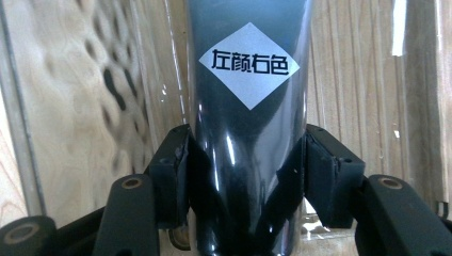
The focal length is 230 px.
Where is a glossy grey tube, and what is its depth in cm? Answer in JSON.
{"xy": [248, 34], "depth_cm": 7.7}
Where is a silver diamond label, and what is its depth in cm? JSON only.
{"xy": [246, 61], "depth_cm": 7.6}
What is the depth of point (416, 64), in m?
0.115
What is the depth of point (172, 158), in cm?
7.1
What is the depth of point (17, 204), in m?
0.138
